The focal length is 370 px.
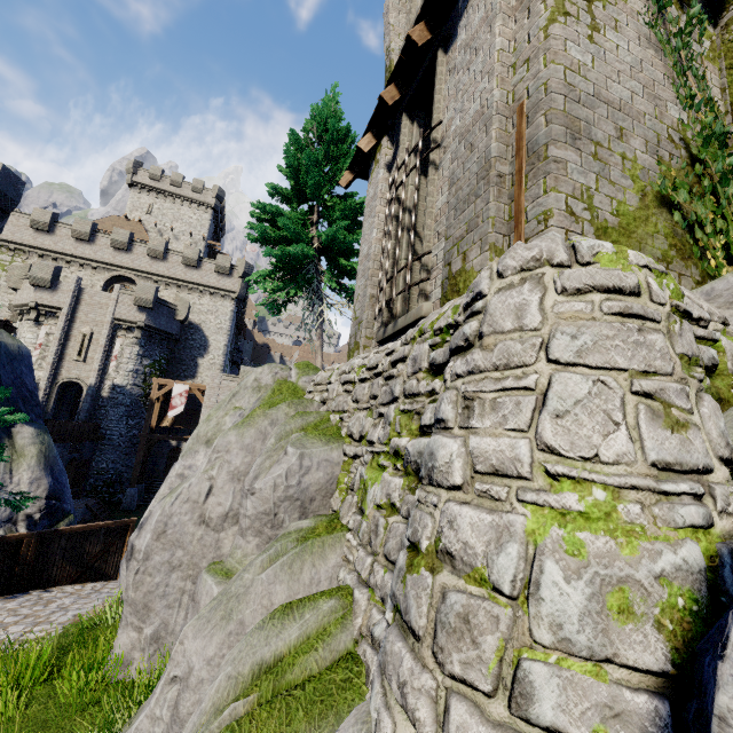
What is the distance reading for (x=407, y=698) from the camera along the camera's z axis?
173cm

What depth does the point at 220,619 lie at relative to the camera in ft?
12.5

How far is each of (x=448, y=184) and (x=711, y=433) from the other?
4154mm

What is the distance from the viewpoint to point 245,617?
3.73 m

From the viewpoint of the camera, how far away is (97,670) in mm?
5000

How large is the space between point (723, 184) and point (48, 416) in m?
36.5

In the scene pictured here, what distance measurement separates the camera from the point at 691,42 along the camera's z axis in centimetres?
459

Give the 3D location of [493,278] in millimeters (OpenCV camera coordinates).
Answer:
(970, -671, 2809)

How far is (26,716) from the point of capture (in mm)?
4266

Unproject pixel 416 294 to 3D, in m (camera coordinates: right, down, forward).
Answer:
(0.94, -1.35, 6.94)

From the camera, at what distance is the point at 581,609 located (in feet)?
4.87

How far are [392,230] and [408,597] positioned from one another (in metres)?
6.35

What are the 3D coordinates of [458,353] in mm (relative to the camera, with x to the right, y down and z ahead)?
(717, -102, 2852)

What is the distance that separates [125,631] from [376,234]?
26.2 feet

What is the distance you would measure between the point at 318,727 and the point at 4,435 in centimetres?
1865

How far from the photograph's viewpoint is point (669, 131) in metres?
4.25

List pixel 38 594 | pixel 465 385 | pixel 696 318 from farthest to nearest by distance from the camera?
pixel 38 594 → pixel 696 318 → pixel 465 385

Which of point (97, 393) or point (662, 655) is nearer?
point (662, 655)

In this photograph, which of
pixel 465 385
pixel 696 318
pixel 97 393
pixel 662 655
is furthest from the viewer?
pixel 97 393

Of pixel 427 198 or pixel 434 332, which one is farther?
pixel 427 198

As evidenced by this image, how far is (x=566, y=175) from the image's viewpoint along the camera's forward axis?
347 centimetres

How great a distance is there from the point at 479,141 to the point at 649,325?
3300mm

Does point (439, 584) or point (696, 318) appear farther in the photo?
point (696, 318)
